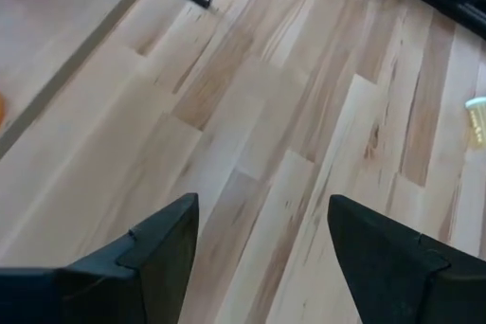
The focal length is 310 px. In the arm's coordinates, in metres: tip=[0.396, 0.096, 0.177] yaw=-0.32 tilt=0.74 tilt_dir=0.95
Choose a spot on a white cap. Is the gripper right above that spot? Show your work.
White cap: pixel (478, 100)
Where the gripper would land: (199, 246)
Gap right in the picture ~ 0.367 m
Gap up in the picture ~ 0.193 m
Picture right, in the arm's axes = (cos(yaw), sin(yaw)) = (cos(-0.32), sin(-0.32)) = (0.949, -0.315)
Picture up, in the arm's axes = (-sin(yaw), cos(yaw)) = (0.315, 0.949)
Move = gap right * picture right + gap up * picture up = 0.367 * (0.949, -0.315) + 0.193 * (0.315, 0.949) = (0.409, 0.068) m
Target = tip + move = (0.396, 0.096) + (0.409, 0.068) = (0.805, 0.164) m
Length of the move = sqrt(0.409**2 + 0.068**2) = 0.415 m
Lined up (within 0.02 m)? 0.415 >= 0.02, so no
